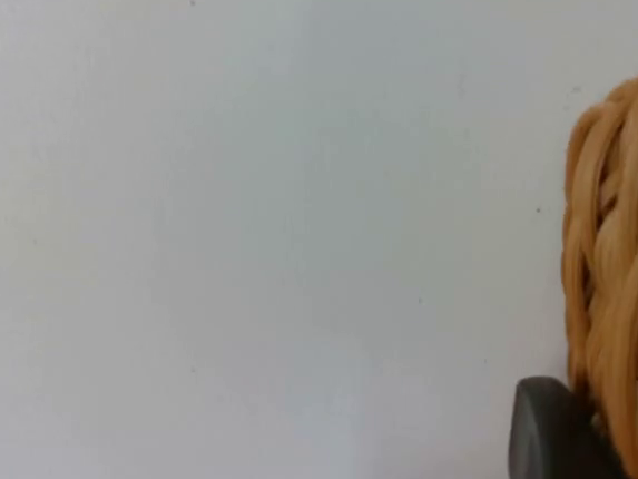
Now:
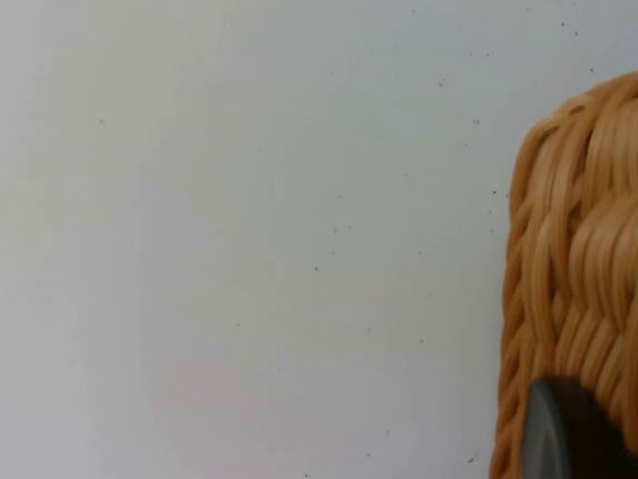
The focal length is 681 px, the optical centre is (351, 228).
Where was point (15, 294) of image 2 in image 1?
[118, 255]
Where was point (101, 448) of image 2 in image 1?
[259, 454]
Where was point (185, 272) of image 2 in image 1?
[349, 210]
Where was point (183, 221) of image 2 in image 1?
[339, 133]
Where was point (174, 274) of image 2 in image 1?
[333, 214]
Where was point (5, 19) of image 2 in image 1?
out of view
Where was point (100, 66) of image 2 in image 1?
out of view
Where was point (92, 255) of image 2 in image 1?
[216, 194]
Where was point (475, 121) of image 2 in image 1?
out of view
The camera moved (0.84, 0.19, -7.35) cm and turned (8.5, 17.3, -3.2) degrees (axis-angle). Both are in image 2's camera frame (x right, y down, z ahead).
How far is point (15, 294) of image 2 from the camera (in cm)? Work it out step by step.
In image 1: (118, 255)
Lens distortion: small
With the camera's turn undone = (118, 255) rotated by (-8.5, -17.3, 3.2) degrees = (-159, 350)
Shift in x = -159 - 15 = -174 px
Pixels from centre = -159 - 351 = -510 px
Depth = (focal length × move right - pixels from centre × move ahead) / shift = (681 × 0.84 - (-510) × (-7.35)) / (-174) = (572.04 - 3748.5) / (-174) = -3176.46 / (-174) = 18.3 cm
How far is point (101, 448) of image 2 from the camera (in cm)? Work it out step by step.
In image 1: (259, 454)
Lens distortion: small
With the camera's turn undone = (259, 454) rotated by (-8.5, -17.3, 3.2) degrees = (0, 591)
Shift in y = 591 - 448 = 143 px
Pixels from centre = 591 - 228 = 363 px
Depth = (focal length × move down - pixels from centre × move ahead) / shift = (681 × 0.19 - 363 × (-7.35)) / 143 = (129.39 - (-2668.05)) / 143 = 2797.44 / 143 = 19.6 cm
